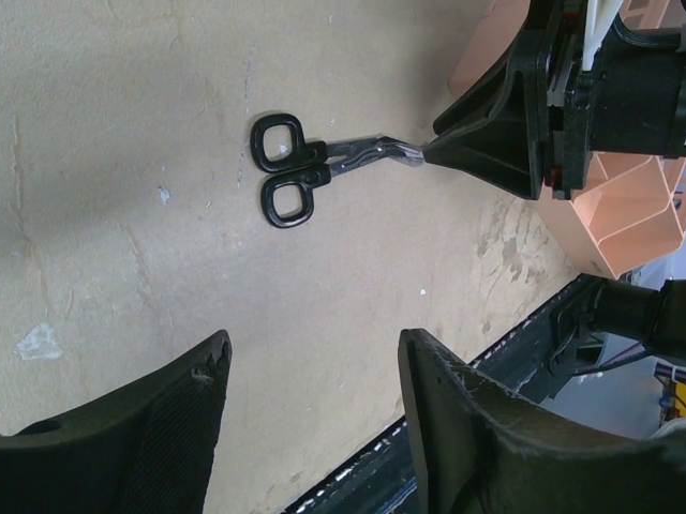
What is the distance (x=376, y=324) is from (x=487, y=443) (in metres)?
0.27

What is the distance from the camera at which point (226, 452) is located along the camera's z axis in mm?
273

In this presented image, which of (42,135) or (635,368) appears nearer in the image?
(42,135)

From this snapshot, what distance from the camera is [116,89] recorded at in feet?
0.66

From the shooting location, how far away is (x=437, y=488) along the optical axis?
102 millimetres

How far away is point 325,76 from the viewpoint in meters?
0.27

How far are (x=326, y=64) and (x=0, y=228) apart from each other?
0.18 meters

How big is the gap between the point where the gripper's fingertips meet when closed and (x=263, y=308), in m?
0.13

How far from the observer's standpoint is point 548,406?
21.14 inches

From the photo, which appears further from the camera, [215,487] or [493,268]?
[493,268]

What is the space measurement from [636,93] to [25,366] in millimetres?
295

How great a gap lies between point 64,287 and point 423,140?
9.53 inches

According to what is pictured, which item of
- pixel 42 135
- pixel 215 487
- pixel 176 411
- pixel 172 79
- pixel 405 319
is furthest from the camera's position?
pixel 405 319

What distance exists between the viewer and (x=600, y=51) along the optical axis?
201mm

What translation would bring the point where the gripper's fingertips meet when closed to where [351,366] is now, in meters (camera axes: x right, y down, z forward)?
(0.012, 0.052, 0.179)

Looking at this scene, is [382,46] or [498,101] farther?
[382,46]

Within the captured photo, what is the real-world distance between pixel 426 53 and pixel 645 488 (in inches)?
12.71

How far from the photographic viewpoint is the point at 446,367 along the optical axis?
0.11m

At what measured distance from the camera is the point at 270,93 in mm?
249

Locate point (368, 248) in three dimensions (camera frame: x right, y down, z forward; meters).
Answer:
(0.017, -0.005, 0.317)

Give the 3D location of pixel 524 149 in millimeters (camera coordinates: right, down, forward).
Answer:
(101, -59, 253)

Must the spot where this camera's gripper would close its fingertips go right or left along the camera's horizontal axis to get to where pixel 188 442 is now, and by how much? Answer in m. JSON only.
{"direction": "left", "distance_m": 0.027}

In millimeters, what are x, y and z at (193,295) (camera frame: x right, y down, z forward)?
(-79, 20, 243)

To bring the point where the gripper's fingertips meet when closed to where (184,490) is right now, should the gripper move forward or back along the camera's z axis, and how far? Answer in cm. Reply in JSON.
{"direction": "back", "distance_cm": 5.1}

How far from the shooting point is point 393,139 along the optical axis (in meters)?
0.31

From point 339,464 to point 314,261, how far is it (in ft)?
0.52

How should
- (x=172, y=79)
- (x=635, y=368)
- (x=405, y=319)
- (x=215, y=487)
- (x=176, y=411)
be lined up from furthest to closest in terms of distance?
(x=635, y=368)
(x=405, y=319)
(x=215, y=487)
(x=172, y=79)
(x=176, y=411)
